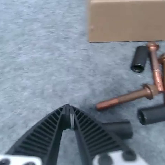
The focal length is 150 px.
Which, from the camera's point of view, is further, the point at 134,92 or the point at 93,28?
the point at 93,28

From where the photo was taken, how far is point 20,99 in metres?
0.193

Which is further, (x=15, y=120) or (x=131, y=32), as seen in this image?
(x=131, y=32)

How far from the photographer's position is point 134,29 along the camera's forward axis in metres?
0.220

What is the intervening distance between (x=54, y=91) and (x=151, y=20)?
157 mm

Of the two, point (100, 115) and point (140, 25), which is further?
point (140, 25)

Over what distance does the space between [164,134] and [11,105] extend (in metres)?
0.180

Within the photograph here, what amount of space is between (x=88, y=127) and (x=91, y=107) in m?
0.088

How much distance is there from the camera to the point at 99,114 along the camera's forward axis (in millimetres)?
184

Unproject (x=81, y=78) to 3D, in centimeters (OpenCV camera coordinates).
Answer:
(-0.2, -0.6, 20.9)

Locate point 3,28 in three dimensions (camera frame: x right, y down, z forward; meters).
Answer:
(-0.131, -0.091, 0.256)

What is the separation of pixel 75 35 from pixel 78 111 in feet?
0.529

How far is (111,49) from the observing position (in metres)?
0.235

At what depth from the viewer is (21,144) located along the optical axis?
8.3cm

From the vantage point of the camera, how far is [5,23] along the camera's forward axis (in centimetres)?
26.2

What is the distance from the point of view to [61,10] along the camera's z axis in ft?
0.917

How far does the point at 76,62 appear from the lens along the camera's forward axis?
221 millimetres
